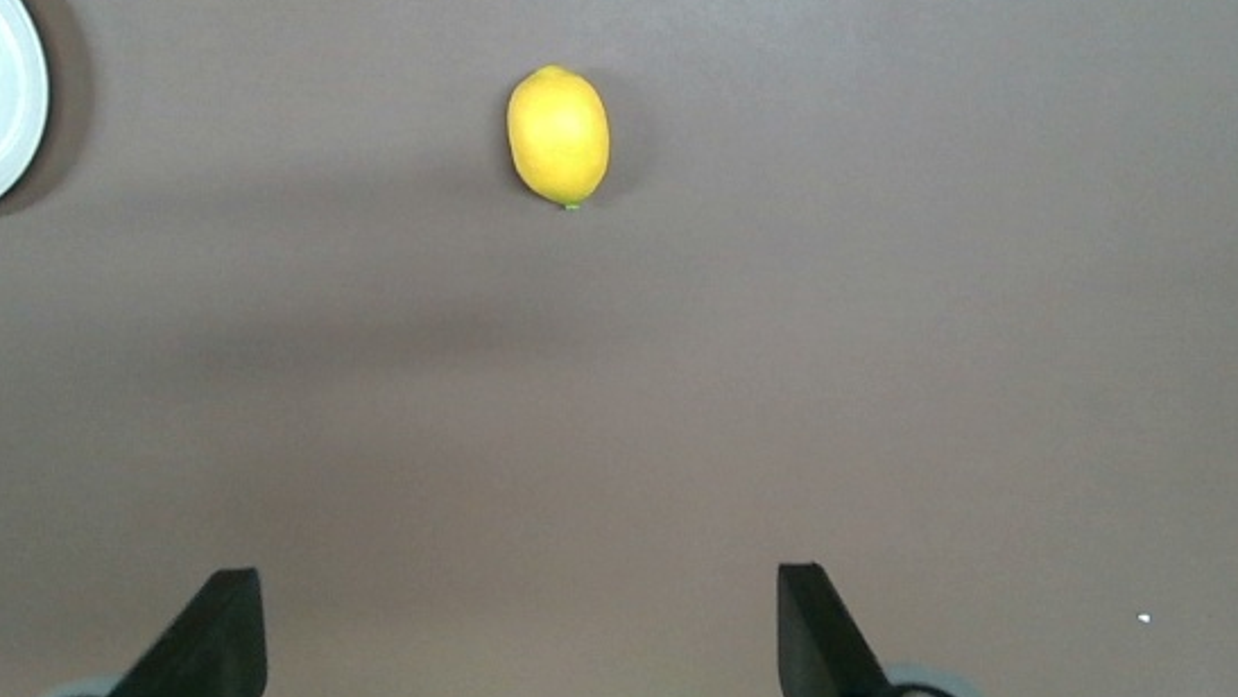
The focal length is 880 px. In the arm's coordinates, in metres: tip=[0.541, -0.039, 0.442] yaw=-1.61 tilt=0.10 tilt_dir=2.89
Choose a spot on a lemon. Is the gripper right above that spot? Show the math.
Lemon: pixel (557, 109)
Going straight down, the gripper lands at: (571, 211)
Offset right in the picture ≈ -0.006 m
Offset up in the picture ≈ 0.068 m
Picture right, in the arm's axes = (cos(yaw), sin(yaw)) = (cos(-1.61), sin(-1.61)) = (-0.039, -0.999)
Picture up, in the arm's axes = (-sin(yaw), cos(yaw)) = (0.999, -0.039)
Move = offset right × picture right + offset up × picture up = -0.006 × (-0.039, -0.999) + 0.068 × (0.999, -0.039) = (0.068, 0.003) m
Target = tip + move = (0.541, -0.039) + (0.068, 0.003) = (0.609, -0.036) m
Length of the move = √(0.068² + 0.003²) = 0.068 m
Lined up (within 0.02 m)? 0.068 ≥ 0.02, so no
